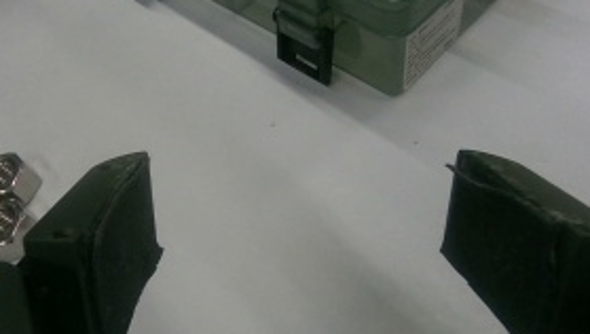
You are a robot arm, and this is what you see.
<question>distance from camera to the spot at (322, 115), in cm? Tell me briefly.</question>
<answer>The spot at (322, 115) sits about 18.2 cm away.</answer>
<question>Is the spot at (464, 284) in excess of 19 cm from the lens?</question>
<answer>No.</answer>
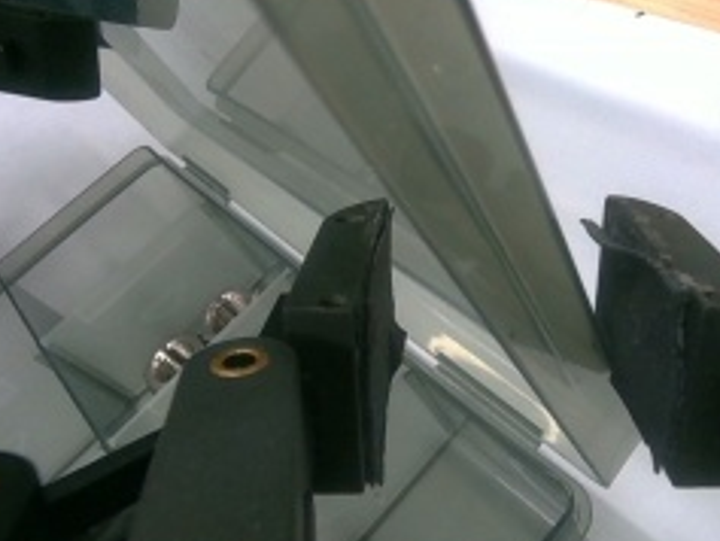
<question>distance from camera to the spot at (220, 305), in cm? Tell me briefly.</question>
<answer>The spot at (220, 305) sits about 23.5 cm away.</answer>
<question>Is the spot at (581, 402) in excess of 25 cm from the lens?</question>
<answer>No.</answer>
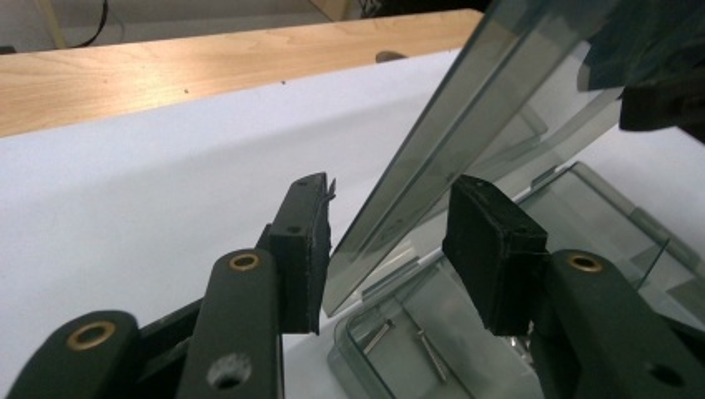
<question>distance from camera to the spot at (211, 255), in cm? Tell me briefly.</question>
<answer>The spot at (211, 255) sits about 16.9 cm away.</answer>
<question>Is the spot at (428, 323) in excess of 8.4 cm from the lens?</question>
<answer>Yes.</answer>
